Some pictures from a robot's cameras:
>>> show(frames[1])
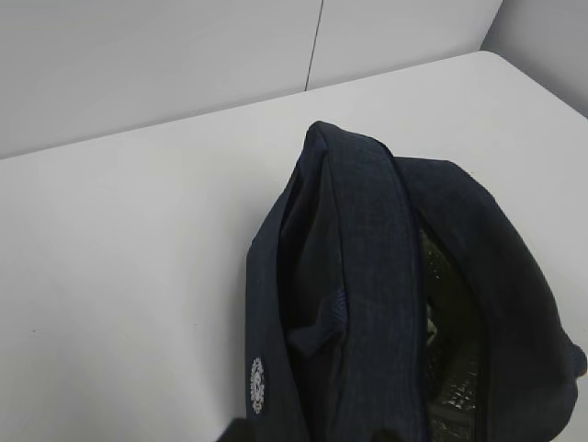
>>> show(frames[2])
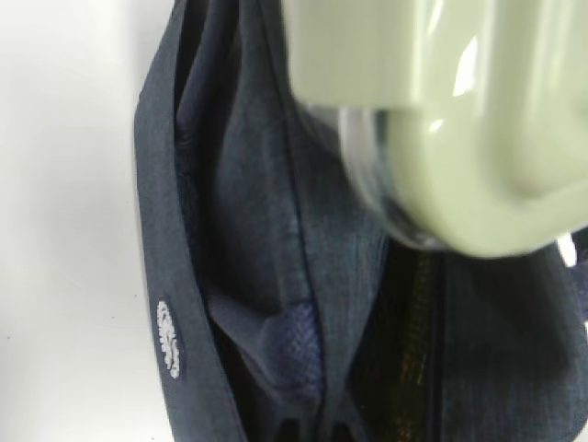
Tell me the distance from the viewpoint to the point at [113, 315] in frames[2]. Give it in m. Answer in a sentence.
It's about 0.31 metres away.
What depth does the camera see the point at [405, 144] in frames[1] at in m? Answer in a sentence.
It's roughly 0.57 metres from the lens.
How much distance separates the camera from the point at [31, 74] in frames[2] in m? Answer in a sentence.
It's roughly 0.32 metres from the lens.
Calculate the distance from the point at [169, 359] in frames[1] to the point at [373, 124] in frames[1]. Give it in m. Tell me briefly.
Straight line: 0.37 metres.
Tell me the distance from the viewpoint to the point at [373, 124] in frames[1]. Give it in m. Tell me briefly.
Estimated at 0.59 metres.
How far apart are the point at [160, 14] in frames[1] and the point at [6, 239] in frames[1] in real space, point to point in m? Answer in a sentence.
They're about 0.27 metres apart.
